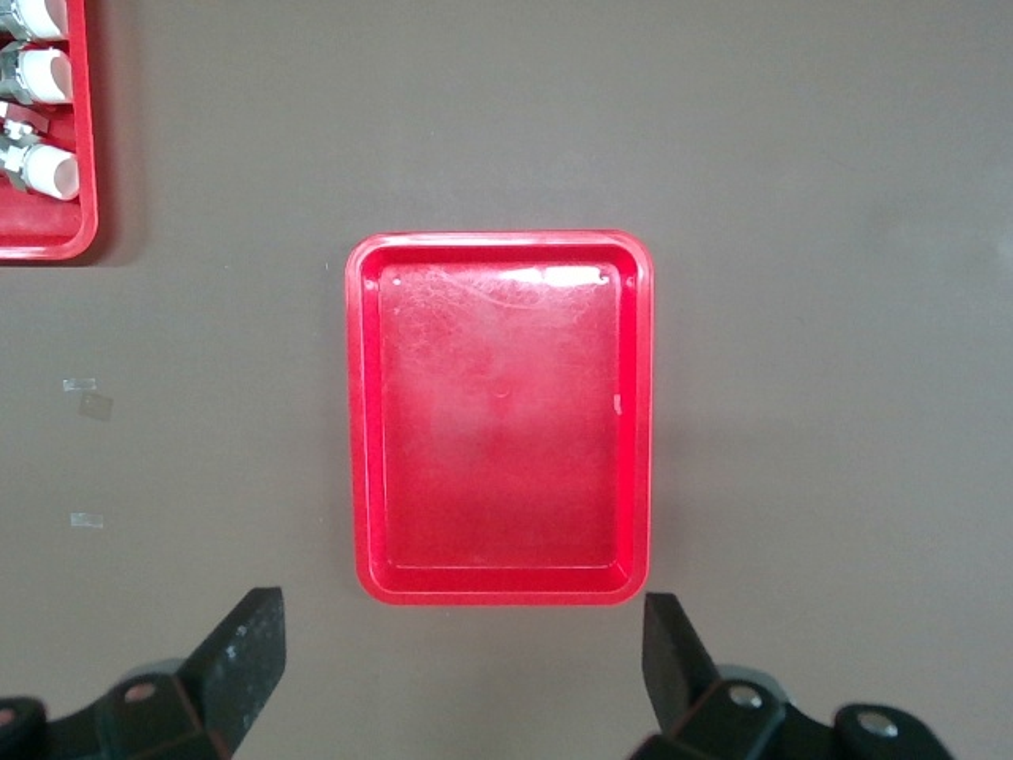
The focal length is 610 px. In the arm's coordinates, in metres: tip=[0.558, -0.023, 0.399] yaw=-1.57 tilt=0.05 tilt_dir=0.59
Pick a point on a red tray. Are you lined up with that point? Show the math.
Red tray: pixel (500, 344)
Spot straight below the gripper: (508, 415)
Error right in the picture ≈ -0.005 m
Error up in the picture ≈ 0.066 m
Picture right, in the arm's axes = (cos(yaw), sin(yaw)) = (cos(-1.57), sin(-1.57)) = (0.001, -1.000)
Picture up, in the arm's axes = (-sin(yaw), cos(yaw)) = (1.000, 0.001)
Move = error right · picture right + error up · picture up = -0.005 · (0.001, -1.000) + 0.066 · (1.000, 0.001) = (0.066, 0.005) m
New position = tip + move = (0.558, -0.023) + (0.066, 0.005) = (0.624, -0.018) m
Distance to move = √(0.066² + 0.005²) = 0.066 m
Lined up (within 0.02 m)? 0.066 ≥ 0.02, so no
